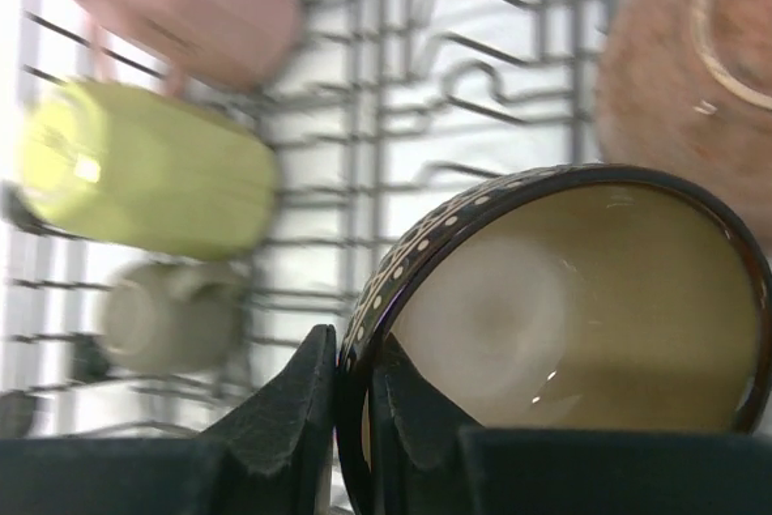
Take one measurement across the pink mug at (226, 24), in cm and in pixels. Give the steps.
Real size: about 11.0 cm
Opposite edges: (94, 24), (301, 24)
Size in pixels = 301 - 94 = 207 px
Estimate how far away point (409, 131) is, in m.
0.30
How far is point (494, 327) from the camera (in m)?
0.17
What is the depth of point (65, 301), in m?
0.42
